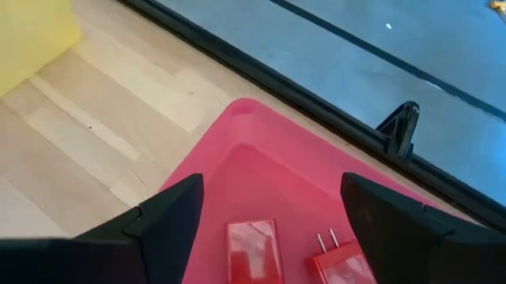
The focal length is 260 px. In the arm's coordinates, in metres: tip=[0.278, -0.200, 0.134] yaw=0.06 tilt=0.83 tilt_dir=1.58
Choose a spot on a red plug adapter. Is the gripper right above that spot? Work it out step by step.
Red plug adapter: pixel (337, 267)
Spot straight below the gripper: (255, 228)
Error right in the image: about 0.069 m
Error up in the image: about -0.028 m
Image right, in the arm's axes = (cos(yaw), sin(yaw)) = (cos(0.06), sin(0.06)) = (0.998, 0.060)
Image up, in the arm's axes = (-sin(yaw), cos(yaw)) = (-0.060, 0.998)
Move = error right * image right + error up * image up = 0.069 * (0.998, 0.060) + (-0.028) * (-0.060, 0.998) = (0.071, -0.024) m
Goal = tip + move = (0.278, -0.200) + (0.071, -0.024) = (0.349, -0.224) m
Length of the move = sqrt(0.071^2 + (-0.024)^2) = 0.075 m
Lined up (within 0.02 m)? 0.075 >= 0.02, so no
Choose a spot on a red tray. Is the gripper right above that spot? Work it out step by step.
Red tray: pixel (273, 169)
Spot straight below the gripper: (255, 228)
Error right in the image: about 0.020 m
Error up in the image: about 0.065 m
Image right, in the arm's axes = (cos(yaw), sin(yaw)) = (cos(0.06), sin(0.06)) = (0.998, 0.060)
Image up, in the arm's axes = (-sin(yaw), cos(yaw)) = (-0.060, 0.998)
Move = error right * image right + error up * image up = 0.020 * (0.998, 0.060) + 0.065 * (-0.060, 0.998) = (0.016, 0.066) m
Goal = tip + move = (0.278, -0.200) + (0.016, 0.066) = (0.294, -0.134) m
Length of the move = sqrt(0.016^2 + 0.066^2) = 0.068 m
Lined up (within 0.02 m)? 0.068 >= 0.02, so no
